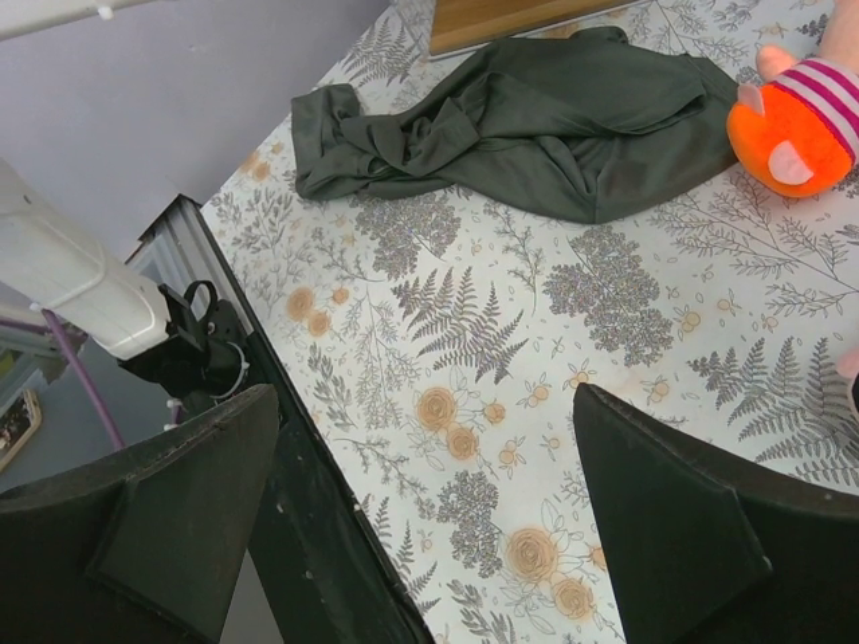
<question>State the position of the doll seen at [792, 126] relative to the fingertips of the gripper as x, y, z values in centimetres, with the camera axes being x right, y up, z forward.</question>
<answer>[24.4, 15.4, 20.0]</answer>
